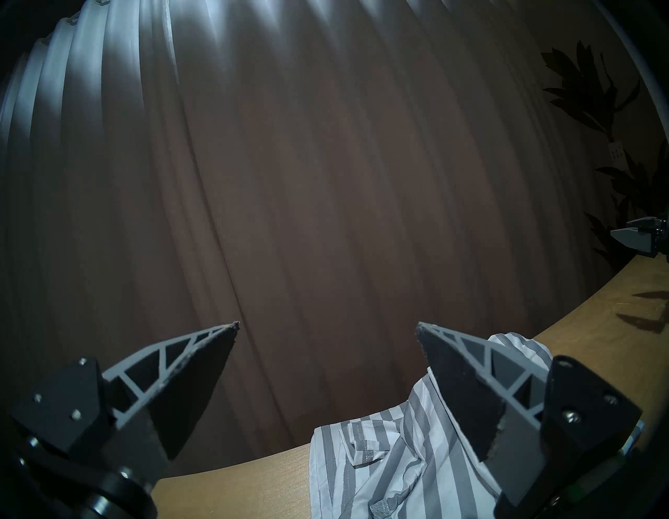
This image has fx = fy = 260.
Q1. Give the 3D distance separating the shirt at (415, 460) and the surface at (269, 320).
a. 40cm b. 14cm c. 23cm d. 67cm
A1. d. 67cm

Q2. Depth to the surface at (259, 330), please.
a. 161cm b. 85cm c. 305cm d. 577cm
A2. b. 85cm

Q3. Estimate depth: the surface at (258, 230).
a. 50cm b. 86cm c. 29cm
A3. b. 86cm

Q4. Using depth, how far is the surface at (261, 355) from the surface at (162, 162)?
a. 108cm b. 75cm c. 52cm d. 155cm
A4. b. 75cm

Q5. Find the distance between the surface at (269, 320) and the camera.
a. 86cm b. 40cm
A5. a. 86cm

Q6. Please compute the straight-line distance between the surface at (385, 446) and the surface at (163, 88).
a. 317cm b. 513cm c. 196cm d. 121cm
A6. d. 121cm

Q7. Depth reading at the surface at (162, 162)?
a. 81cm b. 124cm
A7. a. 81cm

